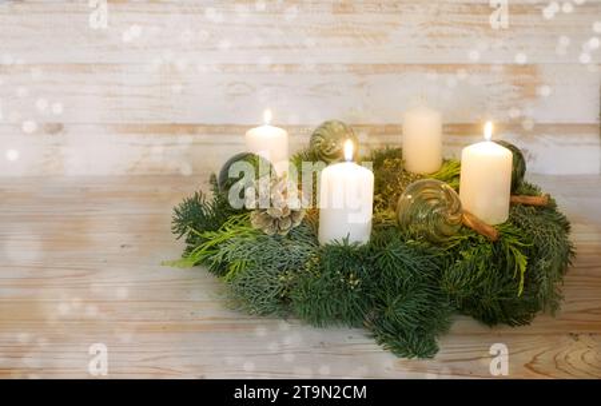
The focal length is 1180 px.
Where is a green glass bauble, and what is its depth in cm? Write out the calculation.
Location: (430, 210)
Opposite edges: (401, 196), (460, 223)
Size in pixels = √((460 - 401)² + (223 - 196)²) = 65 px
True size ≈ 6.7 cm
Depth = focal length × true size / size in pixels = 1180 × 6.7 / 65 = 121.6 cm
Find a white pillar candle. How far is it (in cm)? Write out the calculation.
Location: (486, 179)
Opposite edges: (486, 123), (489, 223)
Size in pixels = √((489 - 486)² + (223 - 123)²) = 100 px
True size ≈ 10.8 cm
Depth = focal length × true size / size in pixels = 1180 × 10.8 / 100 = 127.4 cm
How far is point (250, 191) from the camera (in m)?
1.276
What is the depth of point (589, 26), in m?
1.641
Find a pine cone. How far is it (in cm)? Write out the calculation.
Location: (278, 211)
Opposite edges: (269, 234), (289, 184)
Size in pixels = √((289 - 269)² + (234 - 184)²) = 54 px
True size ≈ 5.6 cm
Depth = focal length × true size / size in pixels = 1180 × 5.6 / 54 = 122.4 cm
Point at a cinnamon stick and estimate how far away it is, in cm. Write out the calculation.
Location: (480, 226)
Opposite edges: (462, 215), (497, 238)
Size in pixels = √((497 - 462)² + (238 - 215)²) = 42 px
True size ≈ 4.3 cm
Depth = focal length × true size / size in pixels = 1180 × 4.3 / 42 = 120.8 cm
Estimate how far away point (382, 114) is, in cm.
168.3
